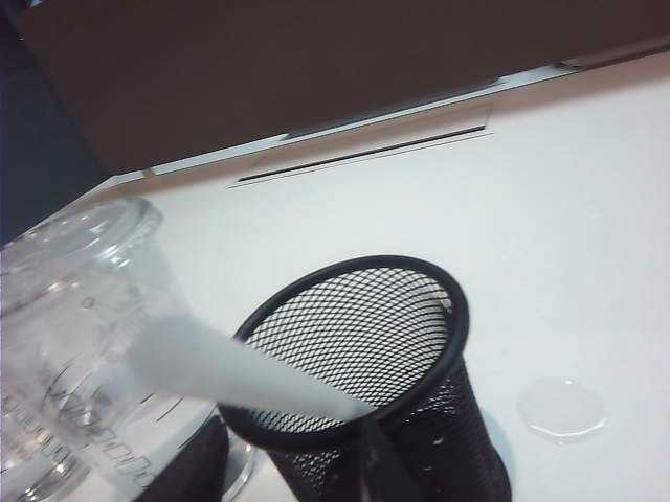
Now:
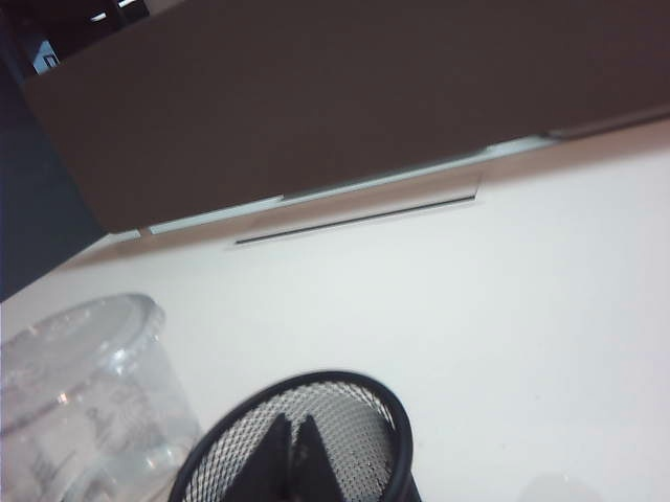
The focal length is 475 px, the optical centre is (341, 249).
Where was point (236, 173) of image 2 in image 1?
[238, 108]
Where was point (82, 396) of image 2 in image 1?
[76, 283]
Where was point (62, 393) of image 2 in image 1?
[57, 283]
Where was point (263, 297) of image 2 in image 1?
[267, 230]
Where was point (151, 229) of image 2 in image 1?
[153, 170]
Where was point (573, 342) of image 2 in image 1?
[581, 261]
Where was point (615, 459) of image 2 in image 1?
[619, 367]
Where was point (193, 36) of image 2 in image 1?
out of view
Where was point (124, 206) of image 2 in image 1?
[125, 145]
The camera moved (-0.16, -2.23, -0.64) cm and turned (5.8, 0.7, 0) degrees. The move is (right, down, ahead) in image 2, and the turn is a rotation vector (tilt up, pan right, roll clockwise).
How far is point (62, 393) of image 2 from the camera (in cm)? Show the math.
Match in image 1: (57, 283)
Lens distortion: small
Corrected for the turn = (57, 283) rotated by (-5.8, -0.7, 0) degrees = (45, 332)
Shift in y = 332 − 393 = -61 px
Pixels from centre = 332 − 249 = 83 px
Depth = (focal length × move down − pixels from centre × move ahead) / shift = (475 × (-2.23) − 83 × (-0.64)) / (-61) = (-1059.25 − (-53.12)) / (-61) = -1006.13 / (-61) = 16.5 cm
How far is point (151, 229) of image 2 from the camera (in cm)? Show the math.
Match in image 1: (153, 170)
Lens distortion: small
Corrected for the turn = (153, 170) rotated by (-5.8, -0.7, 0) degrees = (148, 218)
Shift in y = 218 − 229 = -11 px
Pixels from centre = 218 − 249 = -31 px
Depth = (focal length × move down − pixels from centre × move ahead) / shift = (475 × (-2.23) − (-31) × (-0.64)) / (-11) = (-1059.25 − 19.84) / (-11) = -1079.09 / (-11) = 98.1 cm
